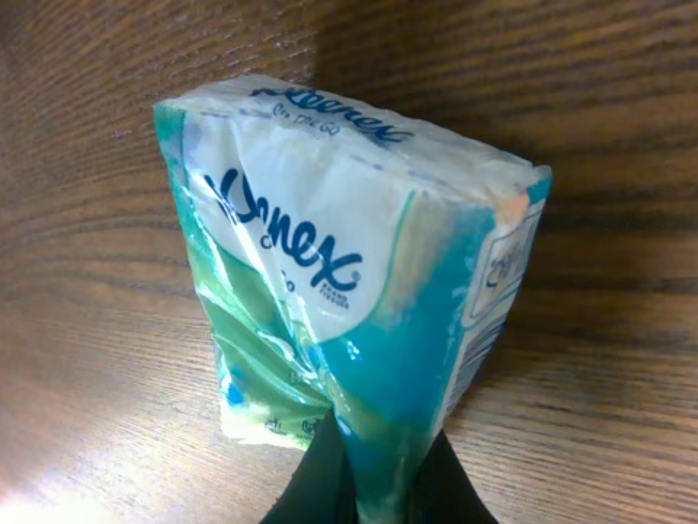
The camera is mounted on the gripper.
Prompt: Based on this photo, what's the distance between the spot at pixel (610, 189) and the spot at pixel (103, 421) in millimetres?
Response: approx. 242 mm

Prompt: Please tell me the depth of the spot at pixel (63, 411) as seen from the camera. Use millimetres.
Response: approx. 263 mm

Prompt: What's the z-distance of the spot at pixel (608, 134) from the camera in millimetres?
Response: approx. 62 mm

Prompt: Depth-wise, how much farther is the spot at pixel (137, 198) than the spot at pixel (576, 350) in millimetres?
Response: approx. 62 mm

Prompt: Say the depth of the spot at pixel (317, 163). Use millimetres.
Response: approx. 61 mm

